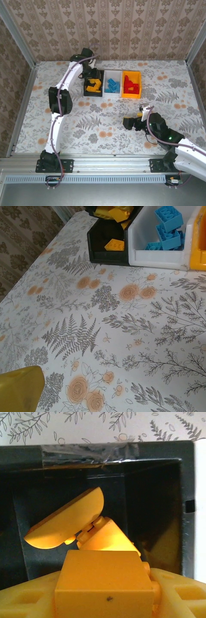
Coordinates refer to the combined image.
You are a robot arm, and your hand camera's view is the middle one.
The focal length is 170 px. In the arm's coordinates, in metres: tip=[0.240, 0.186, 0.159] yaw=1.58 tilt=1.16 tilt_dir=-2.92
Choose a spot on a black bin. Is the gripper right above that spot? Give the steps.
Black bin: pixel (109, 255)
Where the gripper would land: (179, 407)
Gap right in the picture: about -0.080 m
Gap up in the picture: about 0.288 m
Picture right, in the arm's axes = (cos(yaw), sin(yaw)) = (cos(1.58), sin(1.58)) = (-0.009, 1.000)
Picture up, in the arm's axes = (-sin(yaw), cos(yaw)) = (-1.000, -0.009)
Move = gap right * picture right + gap up * picture up = -0.080 * (-0.009, 1.000) + 0.288 * (-1.000, -0.009) = (-0.287, -0.083) m
Goal = tip + move = (0.240, 0.186) + (-0.287, -0.083) = (-0.047, 0.103) m
Length of the move = sqrt((-0.287)^2 + (-0.083)^2) = 0.299 m
Lined up (within 0.02 m)? 0.299 >= 0.02, so no
